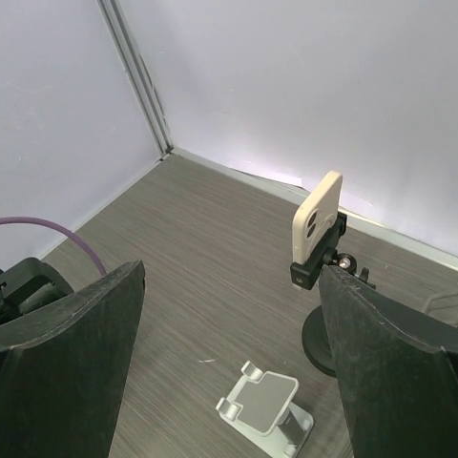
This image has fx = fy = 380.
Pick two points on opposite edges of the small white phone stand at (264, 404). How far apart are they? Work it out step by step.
Physical span ≈ 10.7 cm
Edges: (235, 384), (307, 434)
Span in pixels = √((307 - 235)² + (434 - 384)²) = 88 px
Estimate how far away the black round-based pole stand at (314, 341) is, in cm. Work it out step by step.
Physical span ≈ 8.0 cm
Edges: (309, 314), (321, 371)
Span in pixels = √((321 - 309)² + (371 - 314)²) = 58 px
Distance = focal length · physical span / span in pixels = 380 · 8.0 / 58 = 52.4 cm
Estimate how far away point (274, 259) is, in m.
0.636
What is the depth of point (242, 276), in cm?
62.4
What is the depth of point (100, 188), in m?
0.868
